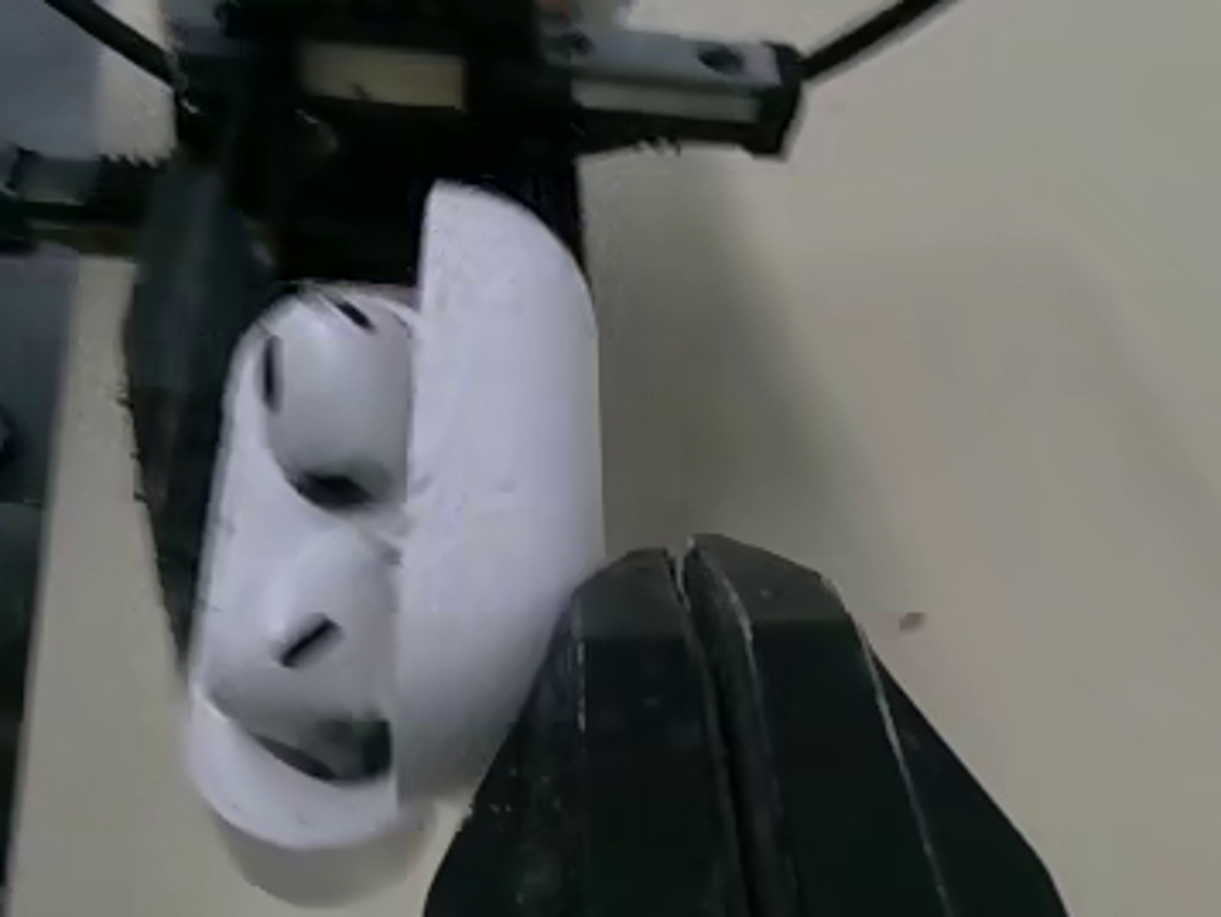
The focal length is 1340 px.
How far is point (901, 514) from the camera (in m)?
0.264
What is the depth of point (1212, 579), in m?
0.250
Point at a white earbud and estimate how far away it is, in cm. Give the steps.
Location: (340, 343)
Edge pixels: (265, 400), (408, 400)
Size in the image = 408 − 265 = 143 px
Real size ≈ 1.0 cm
Depth = focal length × real size ÷ size in the image = 1340 × 1.0 ÷ 143 = 9.4 cm
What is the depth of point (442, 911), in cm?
6.6
